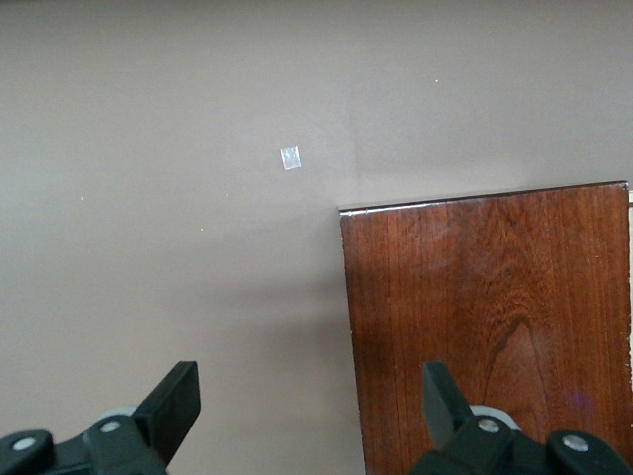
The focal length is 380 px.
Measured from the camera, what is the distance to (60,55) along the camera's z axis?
547mm

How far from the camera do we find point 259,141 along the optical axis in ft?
1.804

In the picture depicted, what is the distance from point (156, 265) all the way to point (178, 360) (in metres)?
0.150

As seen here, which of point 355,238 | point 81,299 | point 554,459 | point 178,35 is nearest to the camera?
point 554,459

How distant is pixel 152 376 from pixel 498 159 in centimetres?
61.0

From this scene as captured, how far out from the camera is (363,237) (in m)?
0.348

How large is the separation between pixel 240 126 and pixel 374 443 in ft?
1.431

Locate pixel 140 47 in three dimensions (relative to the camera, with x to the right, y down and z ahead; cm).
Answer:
(-25.5, -27.6, 54.2)

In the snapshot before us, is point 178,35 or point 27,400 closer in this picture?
point 178,35

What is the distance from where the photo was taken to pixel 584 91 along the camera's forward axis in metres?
0.526

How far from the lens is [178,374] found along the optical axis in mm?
139

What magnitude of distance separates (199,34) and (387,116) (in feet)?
0.950

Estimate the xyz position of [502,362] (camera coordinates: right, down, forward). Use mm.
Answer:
(172, 113, 358)

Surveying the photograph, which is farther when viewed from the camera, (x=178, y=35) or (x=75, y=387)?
(x=75, y=387)

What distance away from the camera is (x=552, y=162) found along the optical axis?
537 millimetres

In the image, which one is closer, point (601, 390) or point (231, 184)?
point (601, 390)

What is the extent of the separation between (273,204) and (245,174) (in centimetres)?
5.9

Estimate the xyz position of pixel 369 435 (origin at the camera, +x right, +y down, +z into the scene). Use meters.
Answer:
(0.048, 0.187, 0.367)

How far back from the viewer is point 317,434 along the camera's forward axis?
0.591 meters

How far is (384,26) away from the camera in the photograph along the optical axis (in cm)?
52.7

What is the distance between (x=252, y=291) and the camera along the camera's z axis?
573 millimetres

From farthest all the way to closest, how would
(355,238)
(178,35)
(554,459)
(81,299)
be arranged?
(81,299)
(178,35)
(355,238)
(554,459)

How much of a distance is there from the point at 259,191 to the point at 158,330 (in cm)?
26.3
